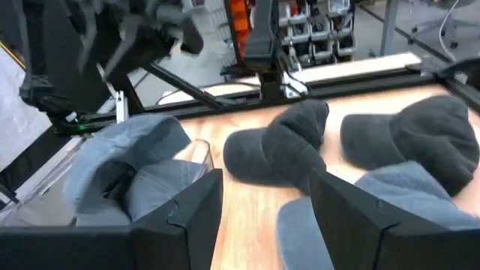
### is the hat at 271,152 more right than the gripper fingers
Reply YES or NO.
YES

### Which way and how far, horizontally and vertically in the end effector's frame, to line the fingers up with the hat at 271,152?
3.7 centimeters right, 10.8 centimeters down

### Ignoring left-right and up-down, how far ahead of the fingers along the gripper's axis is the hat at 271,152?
26.6 centimeters

